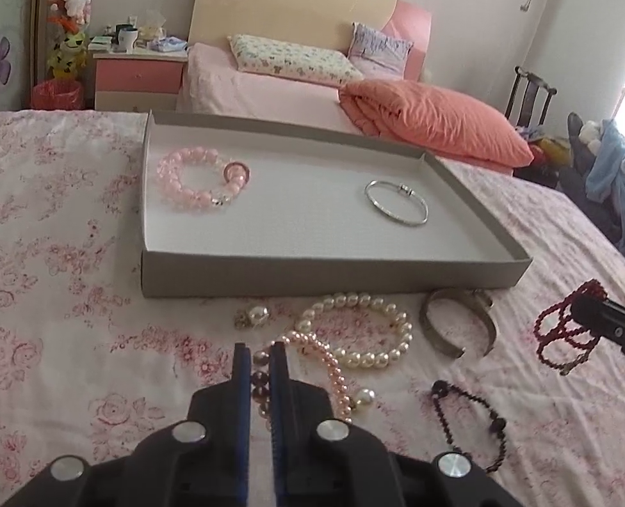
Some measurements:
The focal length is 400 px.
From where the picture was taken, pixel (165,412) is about 16.4 centimetres away.
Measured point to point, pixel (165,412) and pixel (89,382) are 4.0 centimetres apart.
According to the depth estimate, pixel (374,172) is 43.4 centimetres from the camera.
